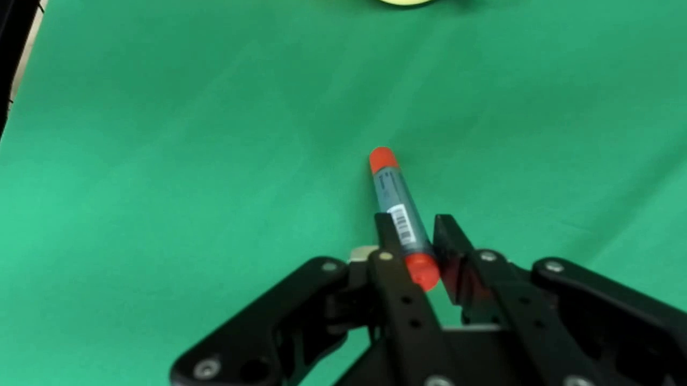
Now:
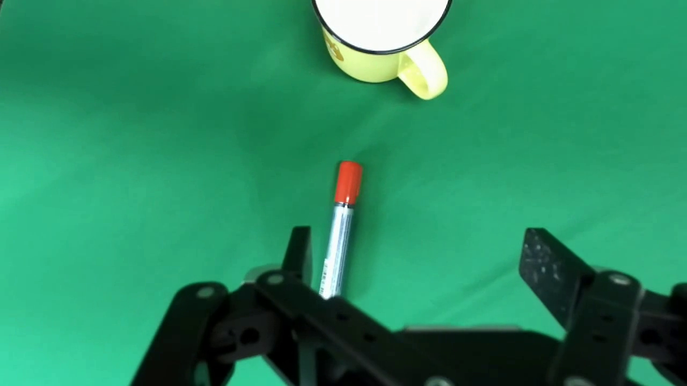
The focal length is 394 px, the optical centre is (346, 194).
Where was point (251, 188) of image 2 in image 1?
[310, 146]
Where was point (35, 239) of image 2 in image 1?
[66, 268]
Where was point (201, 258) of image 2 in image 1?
[264, 243]
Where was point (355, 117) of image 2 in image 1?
[412, 41]
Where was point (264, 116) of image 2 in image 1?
[309, 68]
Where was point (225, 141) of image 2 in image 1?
[270, 105]
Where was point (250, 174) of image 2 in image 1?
[306, 131]
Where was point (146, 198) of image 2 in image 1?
[189, 188]
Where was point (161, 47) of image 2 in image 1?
[189, 35]
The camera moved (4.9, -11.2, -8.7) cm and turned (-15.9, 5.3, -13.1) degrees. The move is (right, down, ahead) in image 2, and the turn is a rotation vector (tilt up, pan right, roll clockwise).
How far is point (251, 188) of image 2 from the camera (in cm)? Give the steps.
In image 1: (310, 146)
Lens distortion: small
With the camera's turn undone = (310, 146) rotated by (15.9, -5.3, 13.1) degrees = (295, 15)
Shift in y = 15 - 188 = -173 px
Pixels from centre = 15 - 194 = -179 px
Depth = (focal length * move down - pixels from centre * move ahead) / shift = (394 * (-11.2) - (-179) * (-8.7)) / (-173) = (-4412.8 - 1557.3) / (-173) = -5970.1 / (-173) = 34.5 cm
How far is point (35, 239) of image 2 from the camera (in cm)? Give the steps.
In image 1: (66, 268)
Lens distortion: small
With the camera's turn undone = (66, 268) rotated by (15.9, -5.3, 13.1) degrees = (7, 85)
Shift in y = 85 - 239 = -154 px
Pixels from centre = 85 - 194 = -109 px
Depth = (focal length * move down - pixels from centre * move ahead) / shift = (394 * (-11.2) - (-109) * (-8.7)) / (-154) = (-4412.8 - 948.3) / (-154) = -5361.1 / (-154) = 34.8 cm
